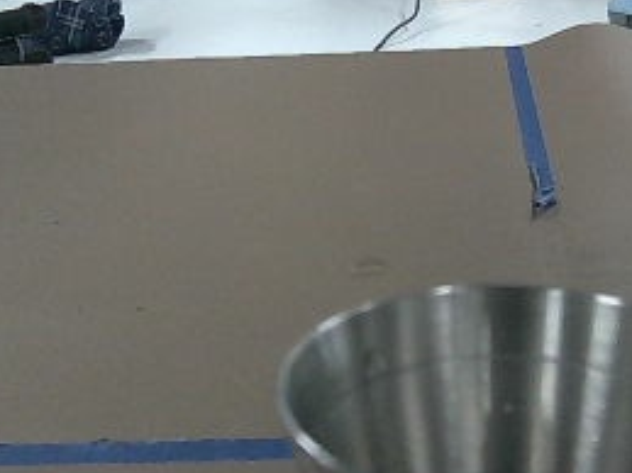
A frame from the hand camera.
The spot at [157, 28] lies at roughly 122.1 centimeters from the camera.
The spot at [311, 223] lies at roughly 45.5 centimeters from the camera.
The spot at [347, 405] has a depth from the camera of 19.1 centimeters.
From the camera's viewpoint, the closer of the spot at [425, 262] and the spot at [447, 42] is the spot at [425, 262].
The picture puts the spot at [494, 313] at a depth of 20.3 centimeters.
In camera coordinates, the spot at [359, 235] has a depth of 44.1 centimeters.
